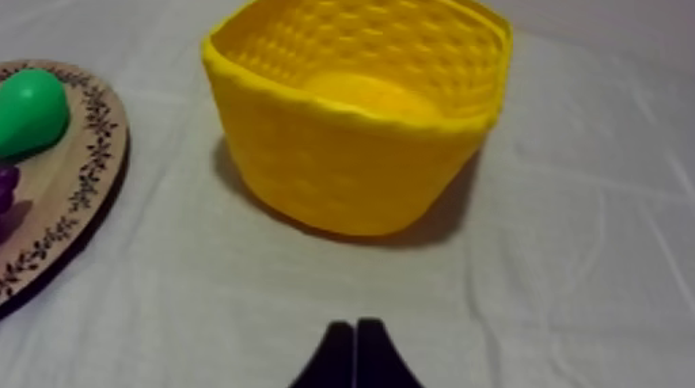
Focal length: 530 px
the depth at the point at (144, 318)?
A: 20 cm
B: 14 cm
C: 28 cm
C
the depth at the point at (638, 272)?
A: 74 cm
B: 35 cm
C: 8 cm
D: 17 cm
B
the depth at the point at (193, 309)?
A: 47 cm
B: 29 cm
B
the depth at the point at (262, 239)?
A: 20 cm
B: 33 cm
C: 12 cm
B
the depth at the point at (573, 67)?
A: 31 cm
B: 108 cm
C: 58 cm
C
